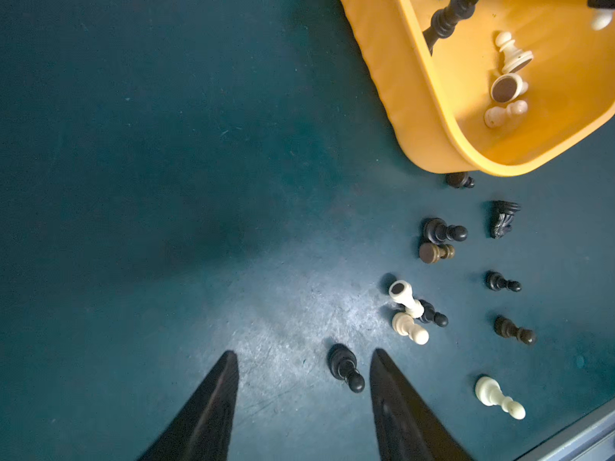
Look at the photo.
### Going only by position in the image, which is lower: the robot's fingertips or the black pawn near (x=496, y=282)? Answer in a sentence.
The robot's fingertips are lower in the image.

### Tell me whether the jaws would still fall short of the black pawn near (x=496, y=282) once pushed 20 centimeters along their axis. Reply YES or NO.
NO

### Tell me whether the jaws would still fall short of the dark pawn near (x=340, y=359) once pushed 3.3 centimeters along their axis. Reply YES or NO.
YES

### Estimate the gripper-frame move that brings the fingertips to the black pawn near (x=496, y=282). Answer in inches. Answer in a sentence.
You'd move 7 inches to the right, 2 inches down and 4 inches forward.

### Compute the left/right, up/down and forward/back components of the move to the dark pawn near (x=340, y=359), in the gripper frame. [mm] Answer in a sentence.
You'd move 27 millimeters to the right, 76 millimeters down and 62 millimeters forward.

